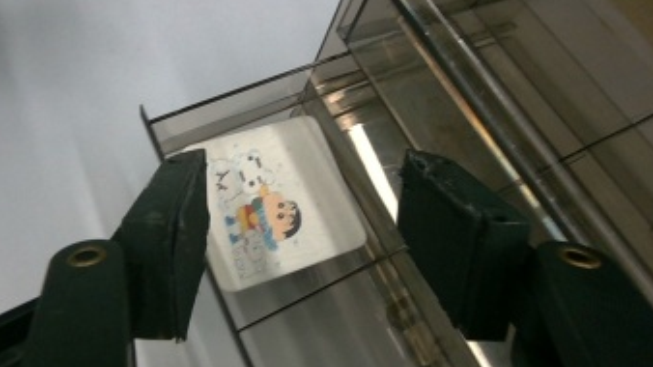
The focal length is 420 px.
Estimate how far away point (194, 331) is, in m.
0.169
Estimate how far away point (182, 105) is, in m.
0.215
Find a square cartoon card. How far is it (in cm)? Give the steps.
Pixel: (284, 223)
Endpoints: (248, 131), (294, 269)
Span in the image = √((294 − 248)² + (269 − 131)²) = 145 px
Actual span ≈ 5.5 cm
Depth = focal length × actual span ÷ span in the image = 420 × 5.5 ÷ 145 = 15.9 cm
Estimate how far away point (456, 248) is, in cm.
7.3
